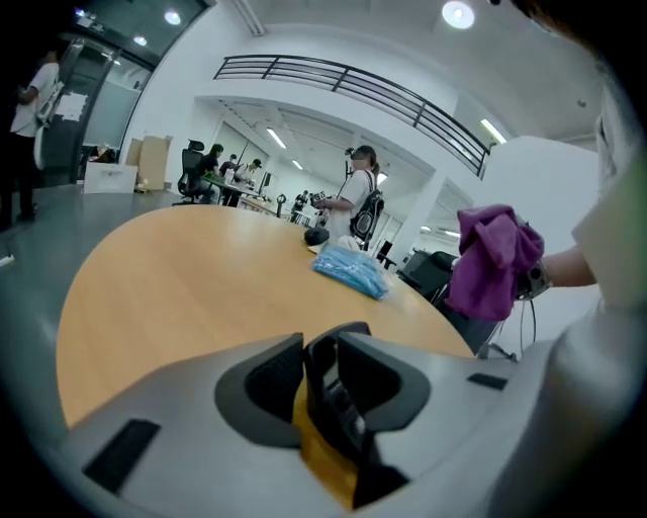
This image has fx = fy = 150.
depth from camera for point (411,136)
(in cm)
About 193 centimeters
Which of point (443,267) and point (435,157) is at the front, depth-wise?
Point (443,267)
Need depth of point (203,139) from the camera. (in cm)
About 316 centimeters
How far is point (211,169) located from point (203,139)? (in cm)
About 278 centimeters
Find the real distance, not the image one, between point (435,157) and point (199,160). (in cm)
About 400 centimeters
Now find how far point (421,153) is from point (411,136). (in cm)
About 34 centimeters
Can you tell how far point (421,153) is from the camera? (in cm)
About 199 centimeters
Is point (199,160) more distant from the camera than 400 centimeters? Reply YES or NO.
NO
